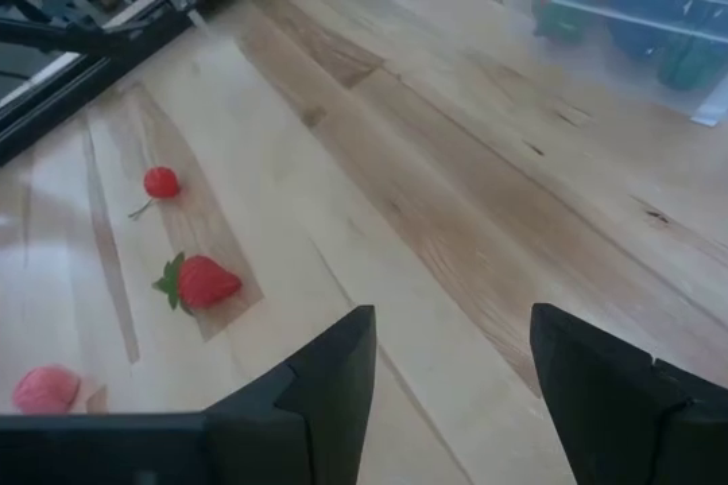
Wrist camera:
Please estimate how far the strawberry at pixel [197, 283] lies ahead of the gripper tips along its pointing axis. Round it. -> 14 centimetres.
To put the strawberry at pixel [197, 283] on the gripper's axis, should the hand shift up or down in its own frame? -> Down.
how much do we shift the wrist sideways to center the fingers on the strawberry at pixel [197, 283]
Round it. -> Left by 14 centimetres.
